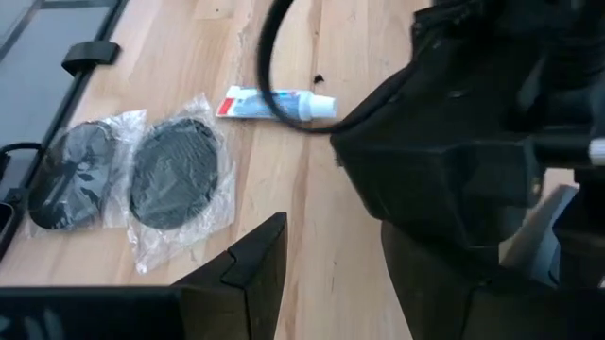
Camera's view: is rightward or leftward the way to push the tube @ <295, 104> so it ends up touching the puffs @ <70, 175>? leftward
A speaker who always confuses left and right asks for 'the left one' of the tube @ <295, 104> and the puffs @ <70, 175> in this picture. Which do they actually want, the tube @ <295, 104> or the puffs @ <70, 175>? the tube
